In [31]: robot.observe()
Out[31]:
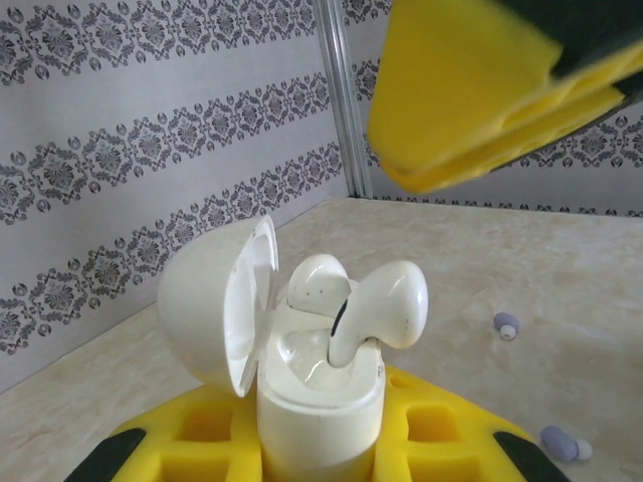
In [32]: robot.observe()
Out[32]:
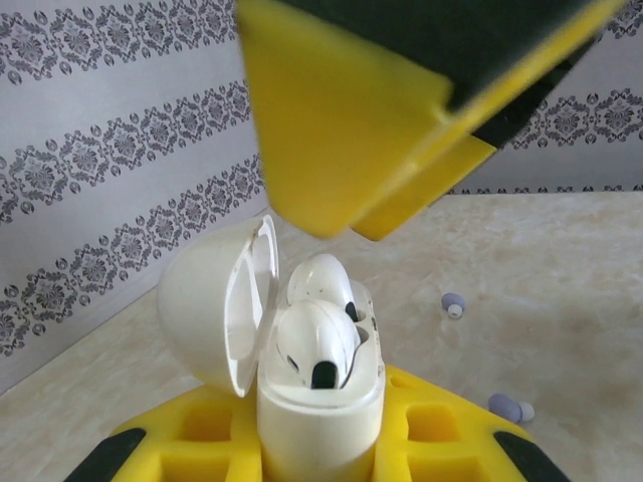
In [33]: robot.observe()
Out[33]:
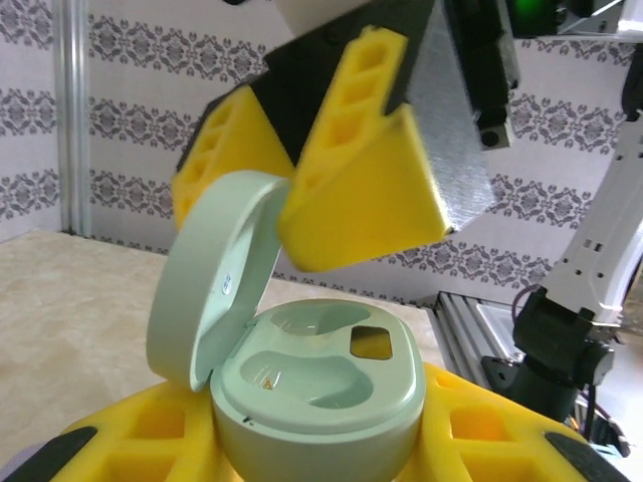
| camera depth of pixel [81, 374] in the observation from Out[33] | 16 inches |
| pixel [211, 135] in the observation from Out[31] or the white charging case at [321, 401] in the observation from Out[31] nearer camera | The white charging case at [321, 401] in the observation from Out[31] |
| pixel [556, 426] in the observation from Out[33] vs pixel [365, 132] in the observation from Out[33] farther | Pixel [365, 132] in the observation from Out[33] |
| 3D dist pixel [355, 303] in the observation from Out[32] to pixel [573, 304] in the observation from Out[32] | 14 inches |
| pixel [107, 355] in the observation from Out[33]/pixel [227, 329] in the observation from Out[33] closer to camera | Pixel [227, 329] in the observation from Out[33] |
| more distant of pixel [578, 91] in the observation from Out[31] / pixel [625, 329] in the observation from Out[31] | Pixel [625, 329] in the observation from Out[31] |
